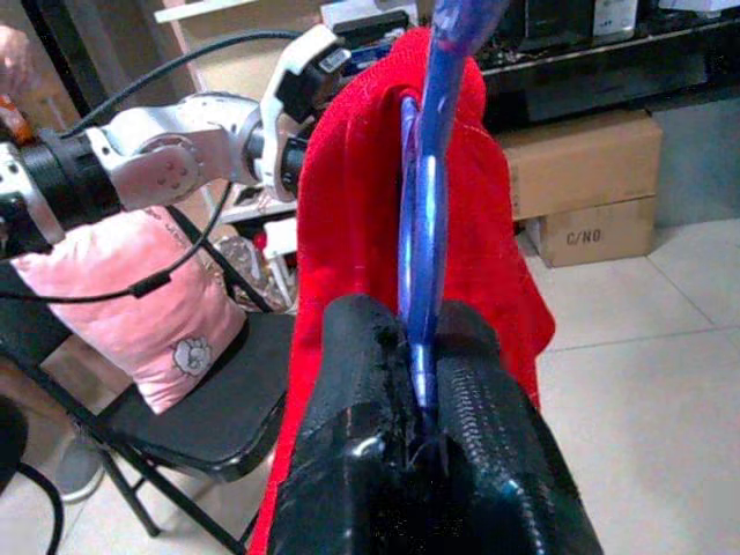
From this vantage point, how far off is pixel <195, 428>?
83.0 centimetres.
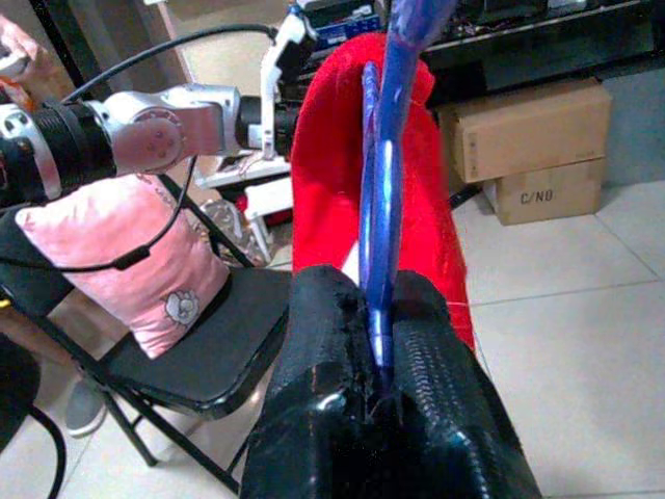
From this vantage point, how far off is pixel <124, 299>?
82.0 centimetres.
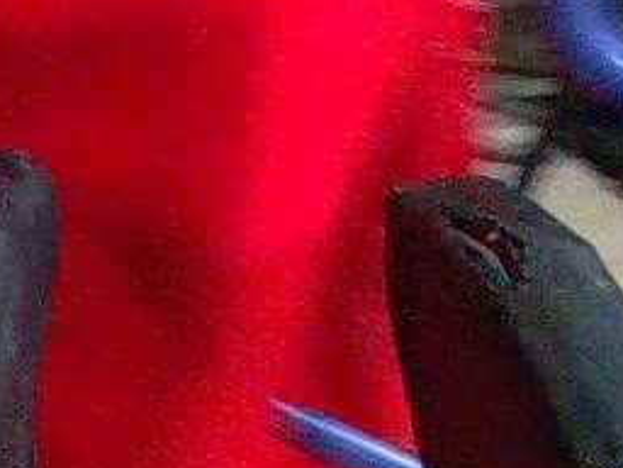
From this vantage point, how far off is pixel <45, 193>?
8.9 centimetres.
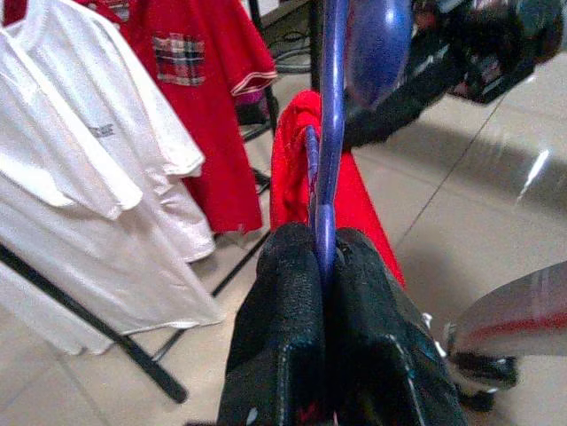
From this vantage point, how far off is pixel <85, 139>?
47.6 centimetres.
